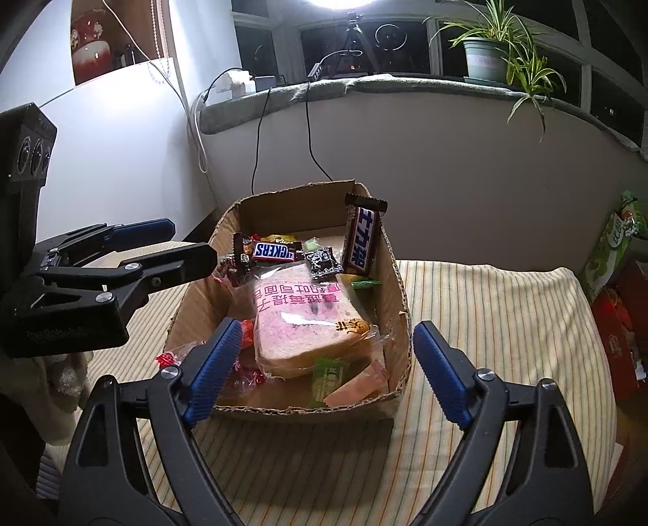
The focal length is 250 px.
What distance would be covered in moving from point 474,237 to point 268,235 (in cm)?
47.8

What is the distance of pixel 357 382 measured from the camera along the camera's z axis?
154mm

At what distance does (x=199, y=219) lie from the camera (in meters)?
0.685

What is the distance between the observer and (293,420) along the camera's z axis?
13.3 centimetres

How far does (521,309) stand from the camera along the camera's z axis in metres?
0.187

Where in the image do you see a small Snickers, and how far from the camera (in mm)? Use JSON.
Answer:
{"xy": [275, 251], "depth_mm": 243}

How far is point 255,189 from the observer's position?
0.630 meters

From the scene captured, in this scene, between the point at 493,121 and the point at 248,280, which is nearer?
the point at 248,280

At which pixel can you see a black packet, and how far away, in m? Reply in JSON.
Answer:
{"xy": [324, 263], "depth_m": 0.222}

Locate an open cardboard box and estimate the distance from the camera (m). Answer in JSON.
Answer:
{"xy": [400, 291], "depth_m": 0.160}

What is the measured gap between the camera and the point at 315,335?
170 millimetres

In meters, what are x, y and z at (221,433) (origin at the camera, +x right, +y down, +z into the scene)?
(-0.083, 0.143, 0.150)

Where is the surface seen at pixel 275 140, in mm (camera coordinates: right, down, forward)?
(-117, -267, 526)

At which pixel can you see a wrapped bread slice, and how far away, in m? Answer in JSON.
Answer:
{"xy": [299, 323], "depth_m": 0.180}

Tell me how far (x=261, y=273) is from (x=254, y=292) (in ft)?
0.074

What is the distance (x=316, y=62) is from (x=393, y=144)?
95.9cm

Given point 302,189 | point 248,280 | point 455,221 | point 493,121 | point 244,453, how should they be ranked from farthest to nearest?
1. point 455,221
2. point 493,121
3. point 302,189
4. point 248,280
5. point 244,453

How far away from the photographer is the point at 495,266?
1.818 feet

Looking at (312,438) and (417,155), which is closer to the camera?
(312,438)

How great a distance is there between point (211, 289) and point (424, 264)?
22.3 centimetres

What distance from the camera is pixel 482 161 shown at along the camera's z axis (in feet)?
1.349
